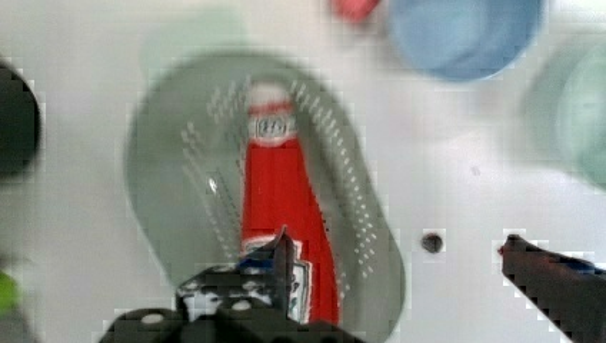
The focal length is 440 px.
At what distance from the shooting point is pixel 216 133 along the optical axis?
1.303ft

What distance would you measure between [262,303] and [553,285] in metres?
0.092

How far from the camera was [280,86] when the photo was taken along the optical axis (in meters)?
0.387

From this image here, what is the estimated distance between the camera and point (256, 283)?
115 millimetres

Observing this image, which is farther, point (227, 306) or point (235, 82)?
point (235, 82)

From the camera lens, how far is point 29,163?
0.390 metres

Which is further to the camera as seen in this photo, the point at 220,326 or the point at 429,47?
the point at 429,47

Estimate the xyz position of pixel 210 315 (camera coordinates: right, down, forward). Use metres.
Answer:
(-0.023, 0.035, 0.106)

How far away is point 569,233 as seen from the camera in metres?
0.401

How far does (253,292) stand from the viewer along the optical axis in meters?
0.110

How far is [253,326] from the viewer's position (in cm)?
9.4

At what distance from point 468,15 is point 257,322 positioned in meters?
0.378

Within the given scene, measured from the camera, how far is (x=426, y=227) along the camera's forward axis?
1.297 feet

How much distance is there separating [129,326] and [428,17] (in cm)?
37.4

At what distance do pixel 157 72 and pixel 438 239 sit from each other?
11.47 inches

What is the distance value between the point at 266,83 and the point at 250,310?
30.6 cm

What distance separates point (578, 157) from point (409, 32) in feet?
0.627

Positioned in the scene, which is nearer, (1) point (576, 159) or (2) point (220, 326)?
(2) point (220, 326)

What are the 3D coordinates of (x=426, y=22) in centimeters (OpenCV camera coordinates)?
(10.4, -12.9, 39.6)

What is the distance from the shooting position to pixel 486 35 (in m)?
0.394

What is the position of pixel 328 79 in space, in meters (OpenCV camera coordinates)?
(0.017, -0.079, 0.401)
